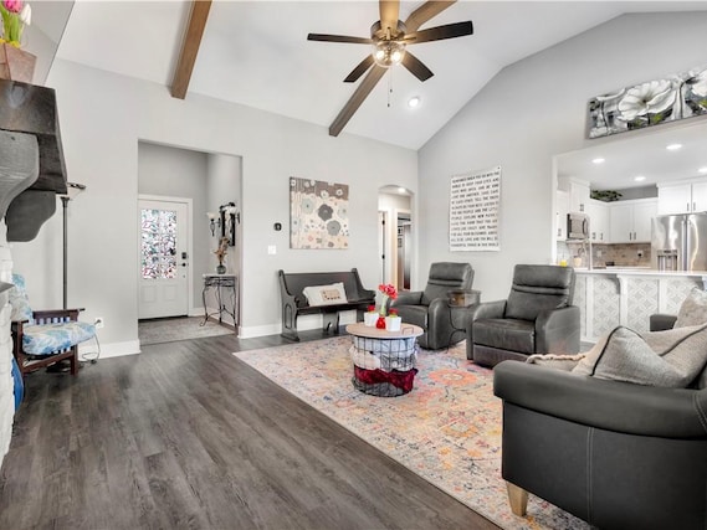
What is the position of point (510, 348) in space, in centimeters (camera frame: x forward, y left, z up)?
(339, -144, -77)

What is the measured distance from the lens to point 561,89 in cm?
472

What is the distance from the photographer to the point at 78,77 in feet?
12.3

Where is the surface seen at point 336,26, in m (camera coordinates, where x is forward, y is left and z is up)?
(4.17, 0.20, 2.73)

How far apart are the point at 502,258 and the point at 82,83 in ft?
18.2

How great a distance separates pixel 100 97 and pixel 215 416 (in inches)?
143

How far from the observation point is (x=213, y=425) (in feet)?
7.83

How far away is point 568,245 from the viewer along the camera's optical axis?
601cm

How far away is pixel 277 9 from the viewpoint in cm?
380

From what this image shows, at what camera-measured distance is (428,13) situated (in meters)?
3.83

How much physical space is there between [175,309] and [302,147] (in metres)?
3.73

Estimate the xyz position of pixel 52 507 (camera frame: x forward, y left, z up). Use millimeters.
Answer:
(1598, 1338, -1078)

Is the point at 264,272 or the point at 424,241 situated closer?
the point at 264,272

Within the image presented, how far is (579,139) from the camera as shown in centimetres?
456

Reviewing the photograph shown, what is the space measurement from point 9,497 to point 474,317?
350cm

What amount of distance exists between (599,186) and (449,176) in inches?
117

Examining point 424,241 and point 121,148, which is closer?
point 121,148

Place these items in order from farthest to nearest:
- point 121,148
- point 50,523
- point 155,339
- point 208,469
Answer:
point 155,339, point 121,148, point 208,469, point 50,523

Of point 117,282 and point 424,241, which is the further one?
point 424,241

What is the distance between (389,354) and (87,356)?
10.7ft

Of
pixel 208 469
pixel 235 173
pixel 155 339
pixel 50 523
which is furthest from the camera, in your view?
pixel 235 173

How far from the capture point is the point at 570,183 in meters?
5.89

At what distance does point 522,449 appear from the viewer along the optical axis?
1.46 metres
